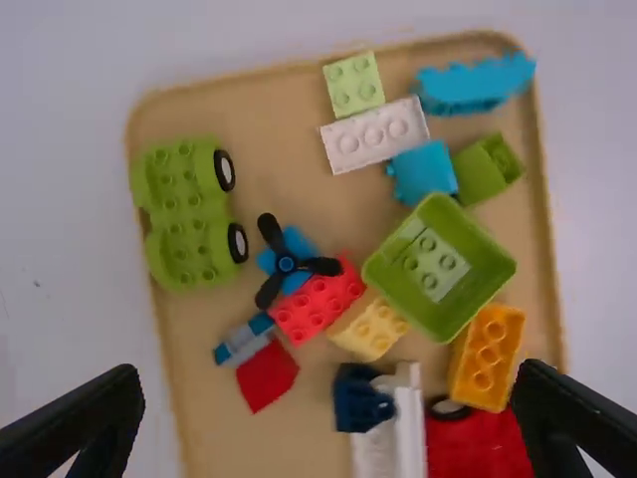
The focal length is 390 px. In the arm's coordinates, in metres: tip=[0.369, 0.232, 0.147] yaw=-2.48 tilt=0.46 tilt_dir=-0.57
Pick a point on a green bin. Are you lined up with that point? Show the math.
Green bin: pixel (405, 300)
Where the gripper would land: (368, 290)
Offset right in the image: about 0.023 m
Offset up in the image: about -0.003 m
Image right, in the arm's axes = (cos(yaw), sin(yaw)) = (cos(-2.48), sin(-2.48)) = (-0.789, -0.614)
Image up, in the arm's axes = (-sin(yaw), cos(yaw)) = (0.614, -0.789)
Move = offset right * image right + offset up * image up = 0.023 * (-0.789, -0.614) + (-0.003) * (0.614, -0.789) = (-0.020, -0.012) m
New position = tip + move = (0.369, 0.232) + (-0.020, -0.012) = (0.349, 0.220) m
Distance to move = sqrt((-0.020)^2 + (-0.012)^2) = 0.023 m
Lined up (within 0.02 m)? 0.023 >= 0.02, so no
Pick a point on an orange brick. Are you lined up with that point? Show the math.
Orange brick: pixel (487, 356)
Where the gripper would land: (368, 290)
Offset right in the image: about 0.074 m
Offset up in the image: about -0.041 m
Image right, in the arm's axes = (cos(yaw), sin(yaw)) = (cos(-2.48), sin(-2.48)) = (-0.789, -0.614)
Image up, in the arm's axes = (-sin(yaw), cos(yaw)) = (0.614, -0.789)
Move = offset right * image right + offset up * image up = 0.074 * (-0.789, -0.614) + (-0.041) * (0.614, -0.789) = (-0.084, -0.013) m
New position = tip + move = (0.369, 0.232) + (-0.084, -0.013) = (0.285, 0.219) m
Distance to move = sqrt((-0.084)^2 + (-0.013)^2) = 0.085 m
Lined up (within 0.02 m)? 0.085 >= 0.02, so no
